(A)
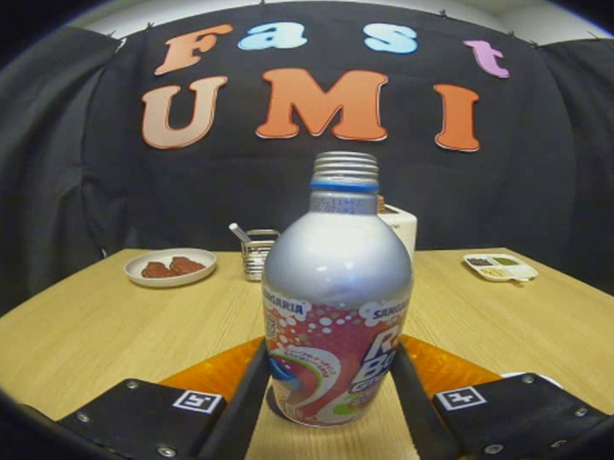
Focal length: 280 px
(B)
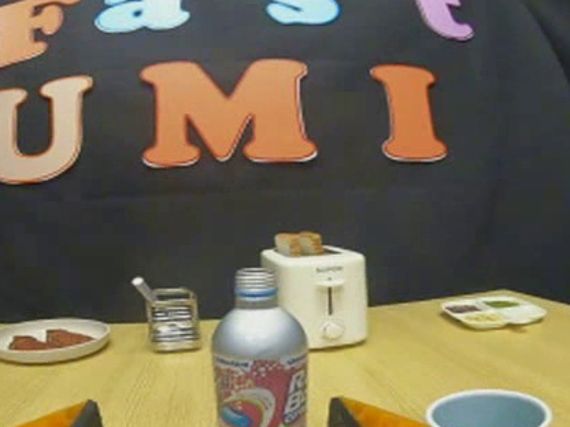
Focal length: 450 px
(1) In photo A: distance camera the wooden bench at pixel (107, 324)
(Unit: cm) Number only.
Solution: 32.7
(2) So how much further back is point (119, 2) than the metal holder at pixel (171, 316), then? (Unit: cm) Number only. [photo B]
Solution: 29.6
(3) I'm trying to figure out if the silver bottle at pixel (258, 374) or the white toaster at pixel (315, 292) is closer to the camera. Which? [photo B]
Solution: silver bottle
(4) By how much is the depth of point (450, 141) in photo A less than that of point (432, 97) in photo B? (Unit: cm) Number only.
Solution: 24.2
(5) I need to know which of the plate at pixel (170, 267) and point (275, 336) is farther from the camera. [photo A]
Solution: plate at pixel (170, 267)
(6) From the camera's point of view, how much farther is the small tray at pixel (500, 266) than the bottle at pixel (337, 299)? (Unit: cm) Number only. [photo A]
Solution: 41.0
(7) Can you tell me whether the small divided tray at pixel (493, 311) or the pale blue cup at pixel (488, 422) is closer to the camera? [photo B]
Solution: pale blue cup
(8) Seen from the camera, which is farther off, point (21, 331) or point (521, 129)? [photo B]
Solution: point (521, 129)
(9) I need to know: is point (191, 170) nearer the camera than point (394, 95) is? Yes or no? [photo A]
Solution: No
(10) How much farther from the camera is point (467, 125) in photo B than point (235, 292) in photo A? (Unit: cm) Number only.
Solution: 45.0
